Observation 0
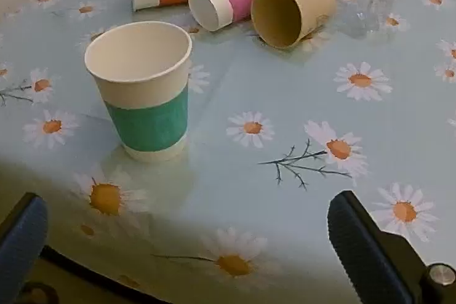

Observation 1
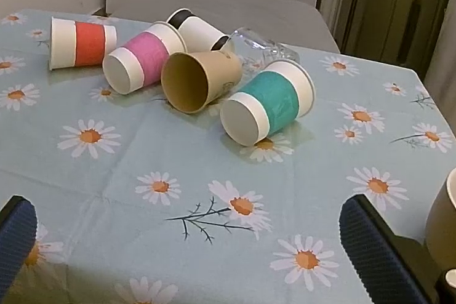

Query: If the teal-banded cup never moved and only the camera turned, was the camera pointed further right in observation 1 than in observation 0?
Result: no
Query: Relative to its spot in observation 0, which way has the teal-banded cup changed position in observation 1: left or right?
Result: right
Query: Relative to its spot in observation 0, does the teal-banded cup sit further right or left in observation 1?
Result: right
